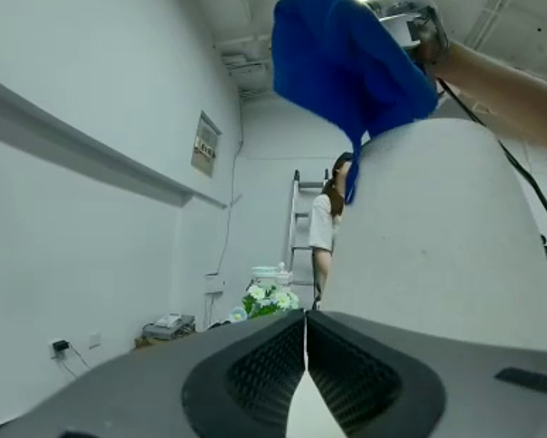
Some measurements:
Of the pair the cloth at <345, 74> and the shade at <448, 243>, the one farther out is the cloth.
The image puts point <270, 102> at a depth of 108.0 in.
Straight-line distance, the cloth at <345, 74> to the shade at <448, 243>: 5.0 in.
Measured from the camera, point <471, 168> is 3.9 in away.
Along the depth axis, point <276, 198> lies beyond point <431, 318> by 96.9 in.
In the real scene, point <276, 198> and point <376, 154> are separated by 94.8 in, point to point.
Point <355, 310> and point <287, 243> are 91.6 in apart.
